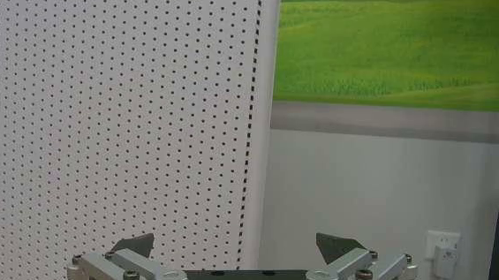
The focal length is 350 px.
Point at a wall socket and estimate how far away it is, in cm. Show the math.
Position in the image: (449, 239)
Opposite edges: (427, 245), (457, 245)
Apparent size = 457 − 427 = 30 px
Actual size ≈ 8.0 cm
Depth = focal length × actual size ÷ apparent size = 350 × 8.0 ÷ 30 = 93.3 cm
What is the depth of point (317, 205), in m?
1.038
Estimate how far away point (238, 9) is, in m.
0.512
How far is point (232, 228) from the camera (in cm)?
53.9
